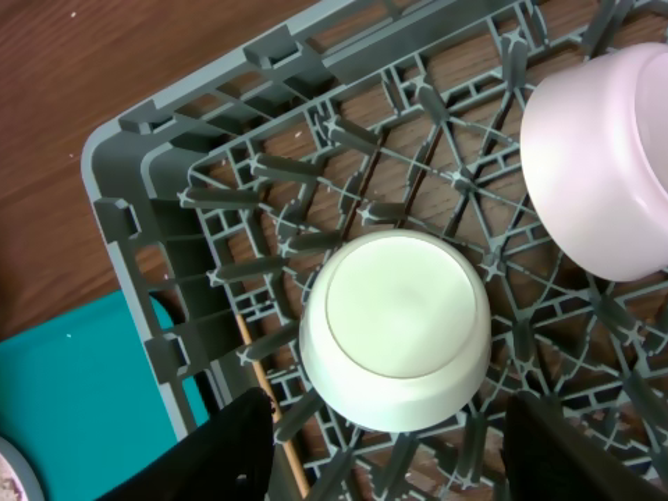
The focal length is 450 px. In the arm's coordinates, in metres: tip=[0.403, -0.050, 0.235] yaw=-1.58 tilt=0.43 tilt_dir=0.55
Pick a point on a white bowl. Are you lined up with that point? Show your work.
White bowl: pixel (395, 322)
Spot straight below the gripper: (455, 294)
Error right in the picture ≈ -0.029 m
Error up in the picture ≈ -0.014 m
Picture right, in the arm's axes = (cos(yaw), sin(yaw)) = (cos(-1.58), sin(-1.58)) = (-0.009, -1.000)
Picture up, in the arm's axes = (-sin(yaw), cos(yaw)) = (1.000, -0.009)
Move = error right × picture right + error up × picture up = -0.029 × (-0.009, -1.000) + (-0.014) × (1.000, -0.009) = (-0.014, 0.029) m
Target = tip + move = (0.403, -0.050) + (-0.014, 0.029) = (0.389, -0.021) m
Length of the move = √((-0.014)² + 0.029²) = 0.032 m
Lined up (within 0.02 m)? 0.032 ≥ 0.02, so no
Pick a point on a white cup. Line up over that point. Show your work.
White cup: pixel (636, 153)
Spot straight below the gripper: (455, 294)
Error right in the picture ≈ 0.076 m
Error up in the picture ≈ 0.067 m
Picture right, in the arm's axes = (cos(yaw), sin(yaw)) = (cos(-1.58), sin(-1.58)) = (-0.009, -1.000)
Picture up, in the arm's axes = (-sin(yaw), cos(yaw)) = (1.000, -0.009)
Move = error right × picture right + error up × picture up = 0.076 × (-0.009, -1.000) + 0.067 × (1.000, -0.009) = (0.066, -0.077) m
Target = tip + move = (0.403, -0.050) + (0.066, -0.077) = (0.469, -0.127) m
Length of the move = √(0.066² + (-0.077)²) = 0.101 m
Lined up before the move (within 0.02 m)? 0.101 ≥ 0.02, so no
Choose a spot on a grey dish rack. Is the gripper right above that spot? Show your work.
Grey dish rack: pixel (185, 171)
Spot straight below the gripper: (455, 294)
Error right in the picture ≈ -0.219 m
Error up in the picture ≈ 0.076 m
Picture right, in the arm's axes = (cos(yaw), sin(yaw)) = (cos(-1.58), sin(-1.58)) = (-0.009, -1.000)
Picture up, in the arm's axes = (-sin(yaw), cos(yaw)) = (1.000, -0.009)
Move = error right × picture right + error up × picture up = -0.219 × (-0.009, -1.000) + 0.076 × (1.000, -0.009) = (0.078, 0.218) m
Target = tip + move = (0.403, -0.050) + (0.078, 0.218) = (0.481, 0.168) m
Length of the move = √(0.078² + 0.218²) = 0.232 m
Lined up (within 0.02 m)? 0.232 ≥ 0.02, so no
